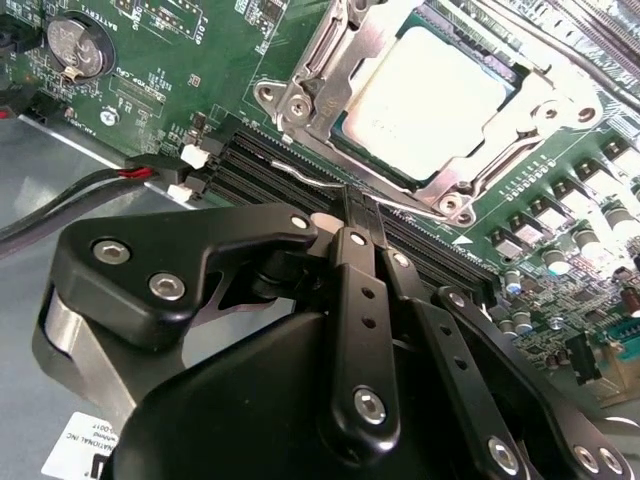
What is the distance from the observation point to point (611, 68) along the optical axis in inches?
4.68

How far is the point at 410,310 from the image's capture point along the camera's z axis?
0.330 feet

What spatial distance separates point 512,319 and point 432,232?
0.228ft

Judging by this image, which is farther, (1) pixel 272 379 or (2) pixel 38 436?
(2) pixel 38 436

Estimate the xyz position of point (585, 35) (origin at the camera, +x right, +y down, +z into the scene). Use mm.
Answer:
(78, -59, 114)

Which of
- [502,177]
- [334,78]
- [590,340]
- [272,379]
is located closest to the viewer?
[272,379]

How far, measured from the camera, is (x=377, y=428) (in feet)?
0.204

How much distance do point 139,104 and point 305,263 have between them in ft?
0.334

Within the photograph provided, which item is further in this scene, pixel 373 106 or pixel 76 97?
pixel 76 97

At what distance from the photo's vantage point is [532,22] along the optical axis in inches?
4.48

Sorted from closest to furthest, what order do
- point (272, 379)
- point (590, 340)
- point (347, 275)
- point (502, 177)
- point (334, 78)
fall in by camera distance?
1. point (272, 379)
2. point (347, 275)
3. point (334, 78)
4. point (502, 177)
5. point (590, 340)

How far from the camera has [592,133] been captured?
0.438 ft

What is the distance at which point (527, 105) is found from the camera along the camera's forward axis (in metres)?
0.125

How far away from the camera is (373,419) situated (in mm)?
63

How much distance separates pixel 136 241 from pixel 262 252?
0.112 feet

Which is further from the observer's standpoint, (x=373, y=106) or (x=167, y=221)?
(x=373, y=106)

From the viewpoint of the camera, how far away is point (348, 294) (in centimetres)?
9.0

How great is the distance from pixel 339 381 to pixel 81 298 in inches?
1.86

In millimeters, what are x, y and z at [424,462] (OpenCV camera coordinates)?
(18, 39, 67)

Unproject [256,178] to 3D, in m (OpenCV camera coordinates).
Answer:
(-0.027, -0.025, 0.168)

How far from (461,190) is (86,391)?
0.134 m

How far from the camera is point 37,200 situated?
0.147m

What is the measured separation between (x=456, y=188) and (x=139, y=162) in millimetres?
122
